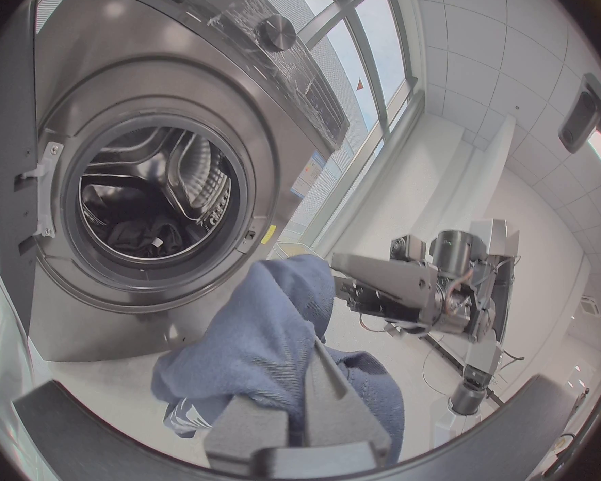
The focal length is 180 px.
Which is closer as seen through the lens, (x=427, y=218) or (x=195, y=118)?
(x=195, y=118)

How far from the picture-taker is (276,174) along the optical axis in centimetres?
34.6

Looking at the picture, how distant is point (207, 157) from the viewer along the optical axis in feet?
1.633

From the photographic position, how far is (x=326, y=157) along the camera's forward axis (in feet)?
1.360

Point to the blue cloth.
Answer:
(265,327)

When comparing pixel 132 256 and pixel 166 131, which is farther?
pixel 166 131

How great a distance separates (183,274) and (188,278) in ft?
0.041

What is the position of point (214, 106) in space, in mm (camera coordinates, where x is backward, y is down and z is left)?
(-196, -192, 120)

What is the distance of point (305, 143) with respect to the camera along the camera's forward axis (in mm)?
342

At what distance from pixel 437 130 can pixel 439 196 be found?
998mm

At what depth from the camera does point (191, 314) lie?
15.68 inches

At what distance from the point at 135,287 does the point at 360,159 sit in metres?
2.237

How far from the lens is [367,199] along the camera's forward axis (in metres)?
2.192

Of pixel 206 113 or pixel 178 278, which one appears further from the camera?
pixel 178 278

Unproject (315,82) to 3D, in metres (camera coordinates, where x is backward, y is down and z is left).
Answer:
(-0.259, -0.293, -0.032)

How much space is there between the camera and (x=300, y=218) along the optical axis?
2048mm

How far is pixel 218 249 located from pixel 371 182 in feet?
6.963

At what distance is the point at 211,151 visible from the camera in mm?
494
